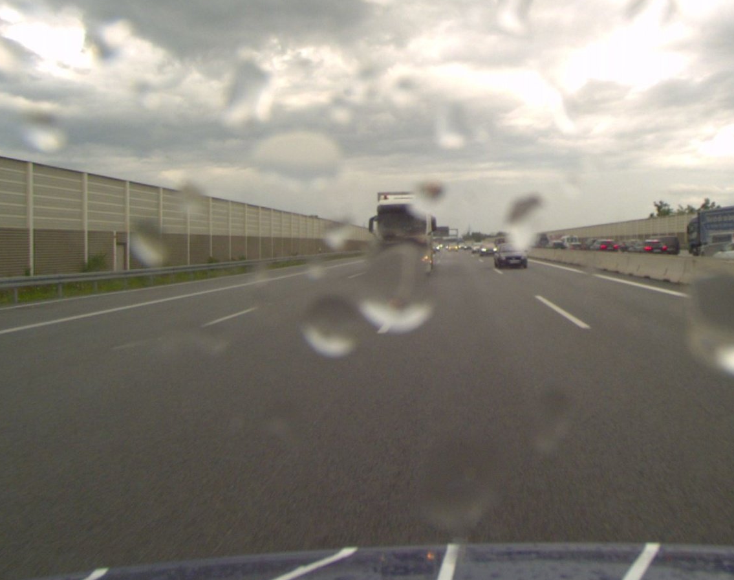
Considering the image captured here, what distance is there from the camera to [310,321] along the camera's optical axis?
1307 centimetres

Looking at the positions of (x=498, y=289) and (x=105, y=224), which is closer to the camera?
(x=498, y=289)

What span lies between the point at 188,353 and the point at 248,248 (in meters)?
47.4

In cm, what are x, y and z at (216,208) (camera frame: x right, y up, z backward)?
(-1153, 669, -4970)

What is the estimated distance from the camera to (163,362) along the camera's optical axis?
9272 mm

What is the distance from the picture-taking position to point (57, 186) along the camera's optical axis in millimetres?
30819

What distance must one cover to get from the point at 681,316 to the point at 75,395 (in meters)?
10.7

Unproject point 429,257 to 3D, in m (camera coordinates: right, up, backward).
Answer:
(3.01, 1.45, -26.21)

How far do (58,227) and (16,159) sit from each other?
13.4 feet

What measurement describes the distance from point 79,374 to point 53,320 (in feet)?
25.6

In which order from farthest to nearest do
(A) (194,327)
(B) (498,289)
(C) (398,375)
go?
(B) (498,289), (A) (194,327), (C) (398,375)

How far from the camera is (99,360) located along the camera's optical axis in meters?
9.82

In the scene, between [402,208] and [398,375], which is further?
[402,208]

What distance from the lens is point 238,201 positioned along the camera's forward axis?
5403cm

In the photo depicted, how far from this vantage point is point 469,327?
36.7 feet

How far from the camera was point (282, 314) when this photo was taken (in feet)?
48.4

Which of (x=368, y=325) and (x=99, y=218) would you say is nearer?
(x=368, y=325)

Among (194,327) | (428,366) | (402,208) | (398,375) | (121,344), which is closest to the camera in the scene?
(398,375)

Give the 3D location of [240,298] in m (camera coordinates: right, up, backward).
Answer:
(-3.87, -0.21, -19.98)

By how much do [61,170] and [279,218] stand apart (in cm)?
3587

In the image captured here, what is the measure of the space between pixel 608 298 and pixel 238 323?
947 centimetres

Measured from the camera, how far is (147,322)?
1443cm

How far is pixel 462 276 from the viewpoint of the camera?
26.6 meters
